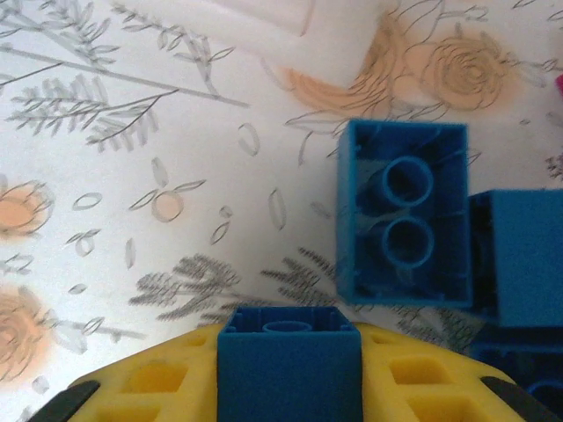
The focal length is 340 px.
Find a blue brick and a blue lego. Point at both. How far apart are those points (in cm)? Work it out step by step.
Blue brick: pixel (516, 224), depth ≈ 7.9 cm
Blue lego: pixel (290, 360), depth ≈ 7.4 cm
Offset in the image plane ≈ 6.0 cm
Depth offset = 7.9 - 7.4 = 0.5 cm
Distance = sqrt(offset in the image plane^2 + depth offset^2) = sqrt(6.0^2 + 0.5^2) = 6.0 cm
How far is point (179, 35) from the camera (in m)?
0.115
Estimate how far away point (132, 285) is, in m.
0.106
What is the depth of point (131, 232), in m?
0.108
